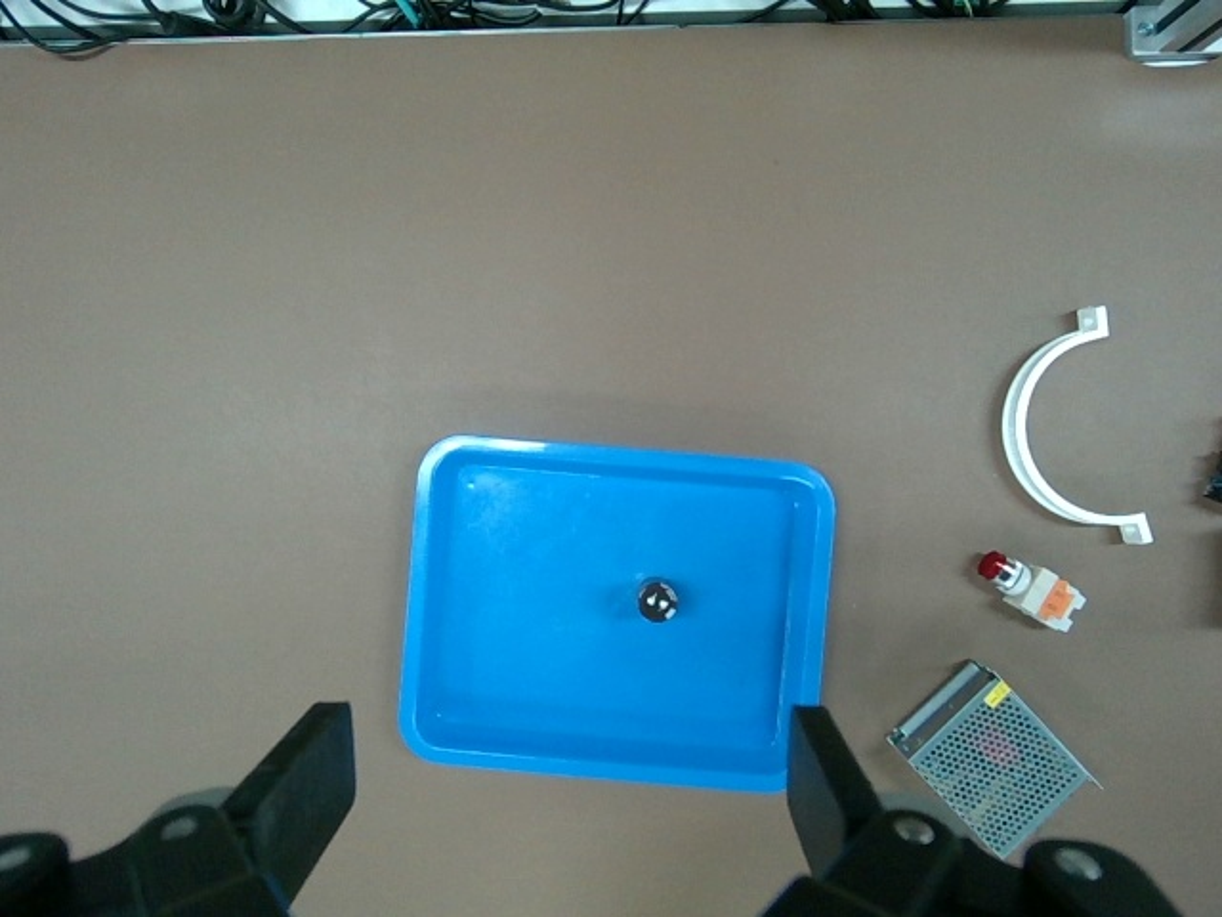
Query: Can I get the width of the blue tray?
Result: approximately 33.4cm
